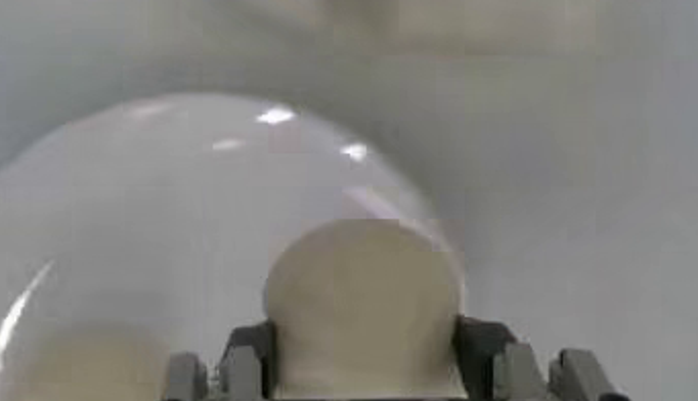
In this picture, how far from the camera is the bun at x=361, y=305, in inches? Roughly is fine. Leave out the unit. 9
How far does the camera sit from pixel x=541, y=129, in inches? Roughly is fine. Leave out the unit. 18
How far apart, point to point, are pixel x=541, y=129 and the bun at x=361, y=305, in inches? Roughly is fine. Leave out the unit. 11
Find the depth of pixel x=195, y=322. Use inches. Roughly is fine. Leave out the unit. 15
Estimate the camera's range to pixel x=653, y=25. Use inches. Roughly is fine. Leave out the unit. 19
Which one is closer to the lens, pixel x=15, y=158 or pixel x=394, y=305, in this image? pixel x=394, y=305
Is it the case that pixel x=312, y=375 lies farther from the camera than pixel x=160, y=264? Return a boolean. false
